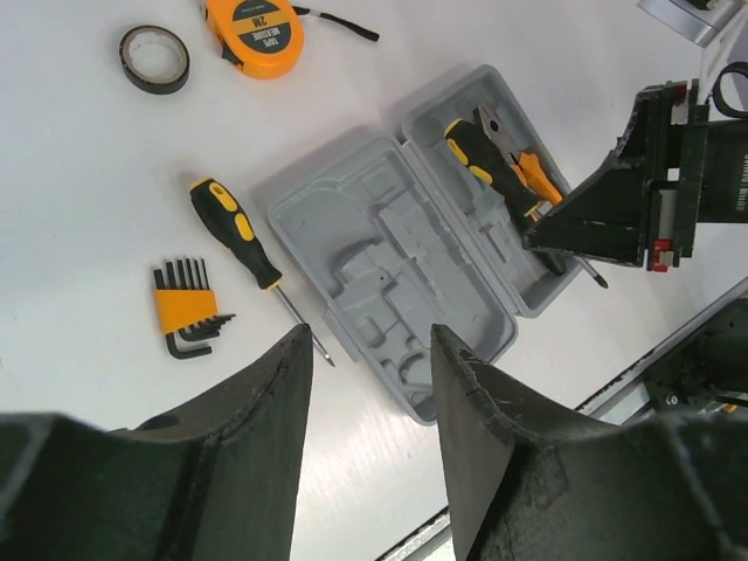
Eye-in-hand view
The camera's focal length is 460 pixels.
Question: Turn this picture through a half turn: is the tape measure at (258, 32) then on the left or right of it?
[1] left
[2] right
Answer: [2] right

Question: If this photo were printed and then turned round through a half circle, which side would the tape measure be on, left or right?
[1] right
[2] left
Answer: [1] right

